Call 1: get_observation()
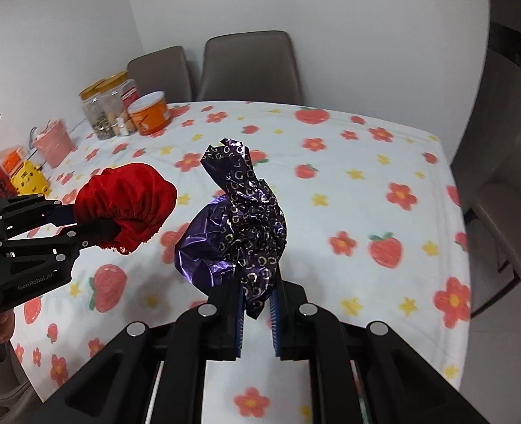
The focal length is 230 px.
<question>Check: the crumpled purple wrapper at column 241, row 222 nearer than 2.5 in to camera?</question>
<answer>No</answer>
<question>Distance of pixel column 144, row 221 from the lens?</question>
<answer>Close to 6.6 in.</answer>
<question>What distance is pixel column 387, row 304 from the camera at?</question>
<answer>Roughly 8.4 in from the viewpoint.</answer>
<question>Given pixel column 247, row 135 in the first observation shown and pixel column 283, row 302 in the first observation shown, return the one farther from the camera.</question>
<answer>Farther: pixel column 247, row 135 in the first observation shown</answer>
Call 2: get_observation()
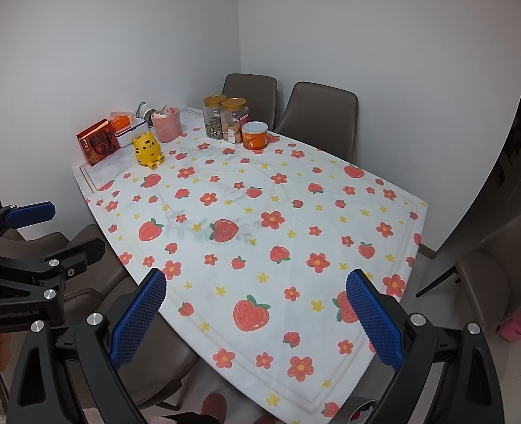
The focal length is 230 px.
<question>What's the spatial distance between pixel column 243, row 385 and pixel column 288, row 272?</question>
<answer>Approximately 10.8 in.</answer>
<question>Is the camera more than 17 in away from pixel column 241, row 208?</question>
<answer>Yes</answer>
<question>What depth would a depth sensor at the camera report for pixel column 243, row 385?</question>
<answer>Roughly 13.8 in from the viewpoint.</answer>
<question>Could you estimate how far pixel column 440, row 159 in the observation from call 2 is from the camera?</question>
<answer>Estimated at 36.8 in.</answer>
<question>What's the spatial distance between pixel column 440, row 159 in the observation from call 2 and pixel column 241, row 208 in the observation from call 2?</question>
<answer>Close to 42.9 in.</answer>
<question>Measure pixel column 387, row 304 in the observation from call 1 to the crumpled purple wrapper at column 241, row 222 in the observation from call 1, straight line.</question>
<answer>Roughly 8.3 in.</answer>
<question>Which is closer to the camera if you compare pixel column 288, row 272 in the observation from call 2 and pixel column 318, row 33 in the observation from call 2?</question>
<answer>The nearer one is pixel column 288, row 272 in the observation from call 2.</answer>
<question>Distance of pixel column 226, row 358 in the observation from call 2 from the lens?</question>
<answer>I'd say 15.3 in.</answer>
